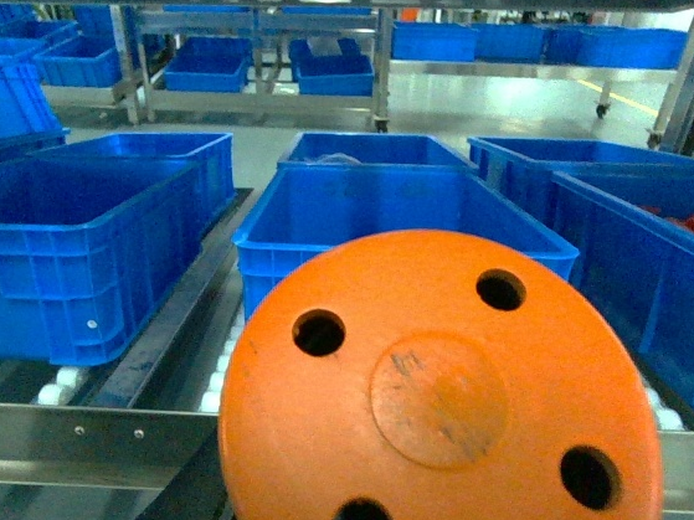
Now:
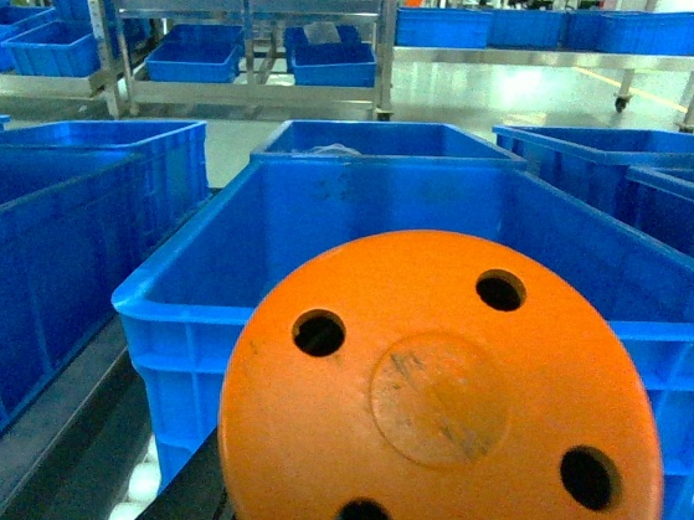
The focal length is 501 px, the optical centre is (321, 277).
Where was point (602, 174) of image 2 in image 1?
[535, 178]
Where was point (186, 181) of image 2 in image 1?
[219, 182]
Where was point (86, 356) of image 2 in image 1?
[175, 299]
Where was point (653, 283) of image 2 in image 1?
[528, 244]
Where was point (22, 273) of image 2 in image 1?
[141, 242]
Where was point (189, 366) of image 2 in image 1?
[270, 276]
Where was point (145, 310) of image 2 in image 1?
[251, 247]
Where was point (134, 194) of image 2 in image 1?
[192, 192]
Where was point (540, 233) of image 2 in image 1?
[481, 220]
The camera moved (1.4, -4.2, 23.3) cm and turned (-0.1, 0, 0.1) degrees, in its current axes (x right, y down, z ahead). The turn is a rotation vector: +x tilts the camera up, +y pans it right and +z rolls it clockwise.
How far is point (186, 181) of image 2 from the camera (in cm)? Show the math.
In image 1: (219, 182)
Lens distortion: small
Corrected for the turn = (219, 182) rotated by (0.1, 0, -0.1) degrees = (219, 181)
Disparity in x = 219 - 186 = 33 px
Pixels from centre = 219 - 321 = -102 px
Depth = (focal length * move right - pixels from centre * move ahead) / disparity = (501 * 1.4 - (-102) * 23.3) / 33 = (701.4 - (-2376.6)) / 33 = 3078 / 33 = 93.3 cm
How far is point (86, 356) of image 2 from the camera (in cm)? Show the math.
In image 1: (175, 299)
Lens distortion: small
Corrected for the turn = (175, 299) rotated by (0.1, 0, -0.1) degrees = (175, 298)
Disparity in x = 175 - 86 = 89 px
Pixels from centre = 175 - 321 = -146 px
Depth = (focal length * move right - pixels from centre * move ahead) / disparity = (501 * 1.4 - (-146) * 23.3) / 89 = (701.4 - (-3401.8)) / 89 = 4103.2 / 89 = 46.1 cm
